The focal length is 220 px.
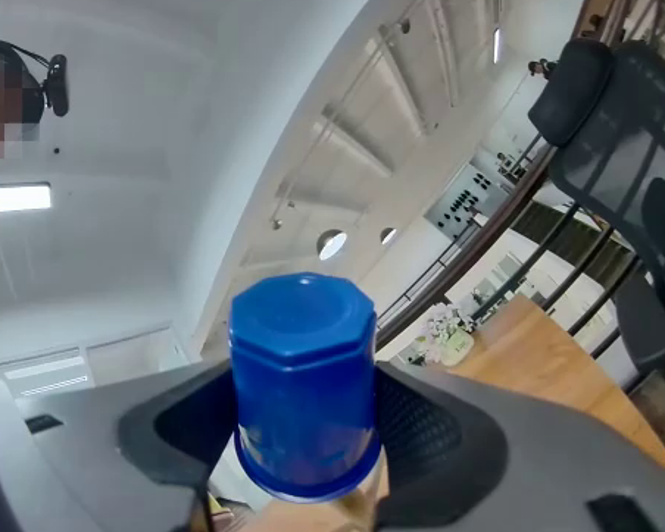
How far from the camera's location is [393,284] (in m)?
7.04

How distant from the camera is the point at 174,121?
5.661 feet

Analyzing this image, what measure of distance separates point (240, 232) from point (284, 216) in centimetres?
292.8

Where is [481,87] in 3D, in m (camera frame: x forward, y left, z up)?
(4.688, -4.435, 5.033)

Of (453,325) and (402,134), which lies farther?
(402,134)

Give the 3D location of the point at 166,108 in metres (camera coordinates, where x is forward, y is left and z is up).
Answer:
(1.577, 1.647, 1.601)

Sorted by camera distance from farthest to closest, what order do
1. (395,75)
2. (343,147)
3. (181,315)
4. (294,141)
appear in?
(343,147) > (395,75) > (181,315) > (294,141)

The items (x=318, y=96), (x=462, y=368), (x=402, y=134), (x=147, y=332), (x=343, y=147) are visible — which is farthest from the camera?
(x=402, y=134)

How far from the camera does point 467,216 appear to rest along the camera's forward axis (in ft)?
22.03

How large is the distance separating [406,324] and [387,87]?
4.56 metres

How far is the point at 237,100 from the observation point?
55.28 inches

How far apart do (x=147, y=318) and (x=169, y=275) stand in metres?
0.70

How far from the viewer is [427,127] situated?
5.38m

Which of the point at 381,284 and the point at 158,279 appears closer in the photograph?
the point at 158,279

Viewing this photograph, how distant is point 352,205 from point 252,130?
499.3 cm

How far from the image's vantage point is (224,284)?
76.24 inches

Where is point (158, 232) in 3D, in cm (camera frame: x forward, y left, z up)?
(244.9, 233.2, 42.9)

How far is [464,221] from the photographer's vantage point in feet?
22.24

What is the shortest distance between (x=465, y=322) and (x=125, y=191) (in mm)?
3094

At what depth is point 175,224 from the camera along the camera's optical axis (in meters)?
2.16

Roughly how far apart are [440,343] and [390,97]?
496.1 centimetres

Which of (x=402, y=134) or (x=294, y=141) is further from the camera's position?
(x=402, y=134)

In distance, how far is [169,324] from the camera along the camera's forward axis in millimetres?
2071
